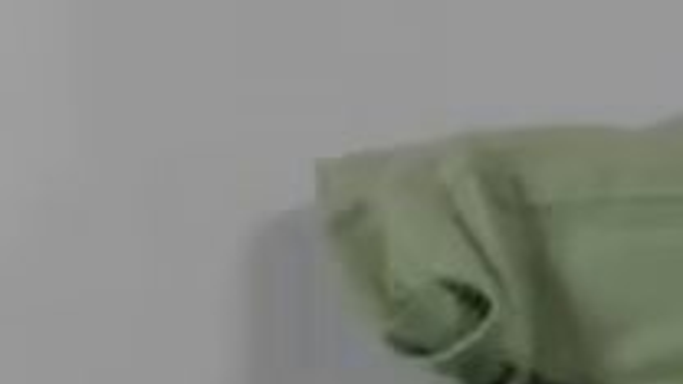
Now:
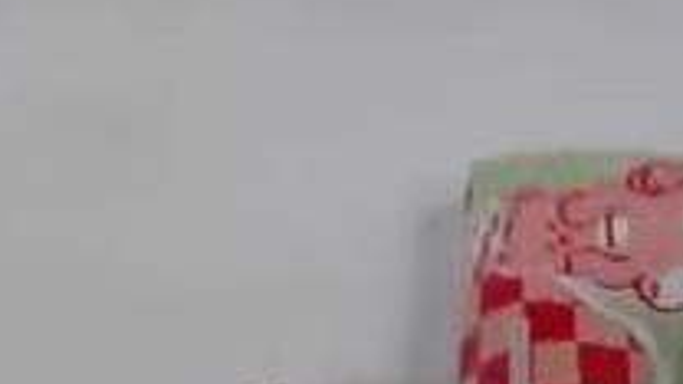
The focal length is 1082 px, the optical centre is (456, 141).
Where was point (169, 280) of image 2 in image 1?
[266, 89]
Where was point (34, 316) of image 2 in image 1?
[159, 102]
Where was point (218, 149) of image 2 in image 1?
[331, 6]
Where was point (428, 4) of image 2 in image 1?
out of view
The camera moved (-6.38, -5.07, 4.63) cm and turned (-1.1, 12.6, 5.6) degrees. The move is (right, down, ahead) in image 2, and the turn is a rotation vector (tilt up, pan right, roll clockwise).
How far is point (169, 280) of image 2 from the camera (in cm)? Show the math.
Same point in image 1: (266, 89)
Lens distortion: small
With the camera's turn undone = (266, 89) rotated by (1.1, -12.6, -5.6) degrees = (1, 96)
Disparity in y = 96 - 280 = -184 px
Pixels from centre = 96 - 141 = -45 px
Depth = (focal length * move down - pixels from centre * move ahead) / disparity = (1082 * (-5.07) - (-45) * 4.63) / (-184) = (-5485.74 - (-208.35)) / (-184) = -5277.39 / (-184) = 28.7 cm
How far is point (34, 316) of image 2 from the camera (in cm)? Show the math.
Same point in image 1: (159, 102)
Lens distortion: small
With the camera's turn undone = (159, 102) rotated by (1.1, -12.6, -5.6) degrees = (-122, 121)
Disparity in y = 121 - 316 = -195 px
Pixels from centre = 121 - 141 = -20 px
Depth = (focal length * move down - pixels from centre * move ahead) / disparity = (1082 * (-5.07) - (-20) * 4.63) / (-195) = (-5485.74 - (-92.6)) / (-195) = -5393.14 / (-195) = 27.7 cm
